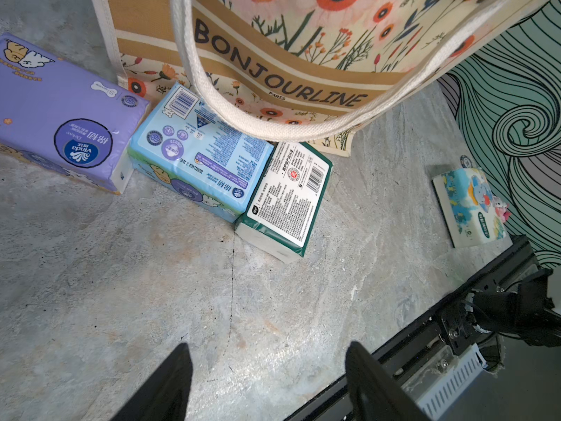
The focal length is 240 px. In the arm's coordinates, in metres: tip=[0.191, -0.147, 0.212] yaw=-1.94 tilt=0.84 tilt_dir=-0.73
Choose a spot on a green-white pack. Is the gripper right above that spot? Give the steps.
Green-white pack: at (286, 196)
Spot straight below the gripper: (205, 312)
Error right in the picture ~ 0.081 m
Error up in the picture ~ 0.126 m
Picture right, in the arm's axes = (cos(yaw), sin(yaw)) = (cos(-1.94), sin(-1.94)) = (-0.361, -0.933)
Picture up, in the arm's axes = (-sin(yaw), cos(yaw)) = (0.933, -0.361)
Move = error right * picture right + error up * picture up = 0.081 * (-0.361, -0.933) + 0.126 * (0.933, -0.361) = (0.088, -0.121) m
New position = tip + move = (0.191, -0.147) + (0.088, -0.121) = (0.279, -0.268) m
Distance to move = sqrt(0.088**2 + (-0.121)**2) = 0.150 m
Lined up (within 0.02 m)? 0.150 >= 0.02, so no
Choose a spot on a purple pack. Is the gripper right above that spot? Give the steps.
Purple pack: at (35, 109)
Spot straight below the gripper: (205, 312)
Error right in the picture ~ -0.173 m
Error up in the picture ~ 0.173 m
Picture right, in the arm's axes = (cos(yaw), sin(yaw)) = (cos(-1.94), sin(-1.94)) = (-0.361, -0.933)
Picture up, in the arm's axes = (-sin(yaw), cos(yaw)) = (0.933, -0.361)
Move = error right * picture right + error up * picture up = -0.173 * (-0.361, -0.933) + 0.173 * (0.933, -0.361) = (0.224, 0.099) m
New position = tip + move = (0.191, -0.147) + (0.224, 0.099) = (0.415, -0.048) m
Distance to move = sqrt(0.224**2 + 0.099**2) = 0.245 m
Lined up (within 0.02 m)? 0.245 >= 0.02, so no
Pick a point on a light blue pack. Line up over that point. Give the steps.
Light blue pack: at (199, 161)
Spot straight below the gripper: (205, 312)
Error right in the picture ~ -0.025 m
Error up in the picture ~ 0.151 m
Picture right, in the arm's axes = (cos(yaw), sin(yaw)) = (cos(-1.94), sin(-1.94)) = (-0.361, -0.933)
Picture up, in the arm's axes = (-sin(yaw), cos(yaw)) = (0.933, -0.361)
Move = error right * picture right + error up * picture up = -0.025 * (-0.361, -0.933) + 0.151 * (0.933, -0.361) = (0.150, -0.031) m
New position = tip + move = (0.191, -0.147) + (0.150, -0.031) = (0.341, -0.178) m
Distance to move = sqrt(0.150**2 + (-0.031)**2) = 0.153 m
Already lined up (within 0.02 m)? 0.153 >= 0.02, so no
